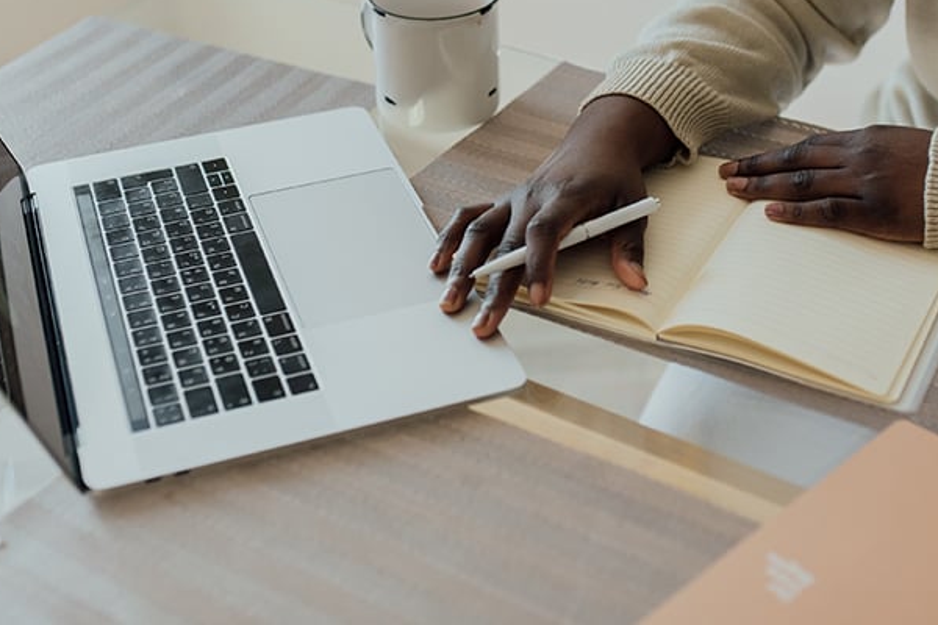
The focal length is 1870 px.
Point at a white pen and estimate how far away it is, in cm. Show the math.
Location: (574, 235)
Edge pixels: (471, 275), (660, 202)
Size in pixels = sqrt((660 - 471)**2 + (275 - 202)**2) = 203 px
Physical size ~ 11.2 cm
Distance from the camera = focal length * physical size / size in pixels = 1870 * 11.2 / 203 = 103.2 cm
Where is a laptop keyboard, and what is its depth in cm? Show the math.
Location: (189, 296)
Edge pixels: (136, 177), (236, 405)
Size in pixels = sqrt((236 - 136)**2 + (405 - 177)**2) = 249 px
Physical size ~ 13.3 cm
Distance from the camera = focal length * physical size / size in pixels = 1870 * 13.3 / 249 = 99.9 cm
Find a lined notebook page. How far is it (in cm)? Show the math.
Location: (819, 297)
Edge pixels: (694, 282), (935, 313)
Size in pixels = sqrt((935 - 694)**2 + (313 - 282)**2) = 243 px
Physical size ~ 12.8 cm
Distance from the camera = focal length * physical size / size in pixels = 1870 * 12.8 / 243 = 98.5 cm
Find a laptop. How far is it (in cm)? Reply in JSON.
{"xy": [139, 257], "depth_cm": 103.6}
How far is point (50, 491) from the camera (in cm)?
89.1
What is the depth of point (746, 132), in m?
1.166
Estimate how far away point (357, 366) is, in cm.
94.7
